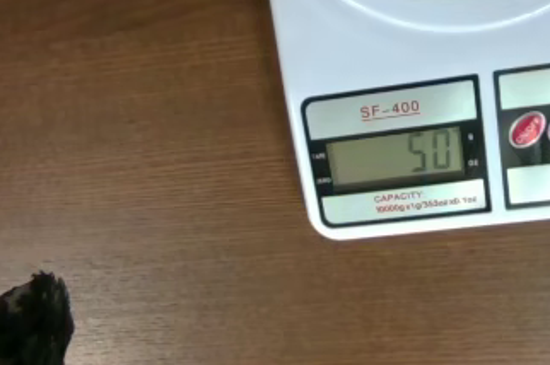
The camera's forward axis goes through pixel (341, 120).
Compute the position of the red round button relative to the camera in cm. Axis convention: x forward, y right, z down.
(21.0, 7.1, 0.5)
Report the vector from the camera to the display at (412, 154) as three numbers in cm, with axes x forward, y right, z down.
(21.8, 2.9, 1.3)
